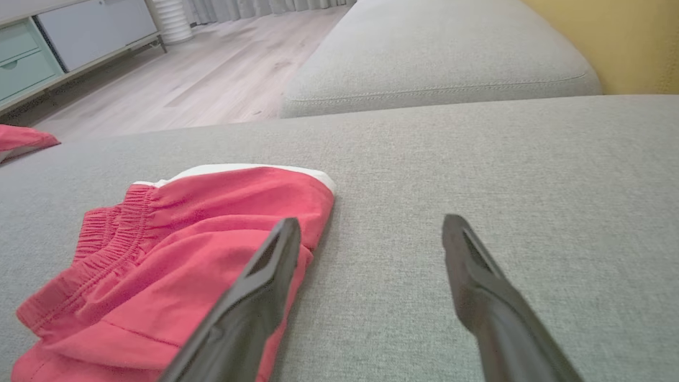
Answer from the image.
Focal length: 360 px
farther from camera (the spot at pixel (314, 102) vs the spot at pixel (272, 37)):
spot at pixel (272, 37)
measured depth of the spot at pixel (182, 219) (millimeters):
244
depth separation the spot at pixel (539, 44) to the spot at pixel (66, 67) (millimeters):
1530
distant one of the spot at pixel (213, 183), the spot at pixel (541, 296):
spot at pixel (213, 183)
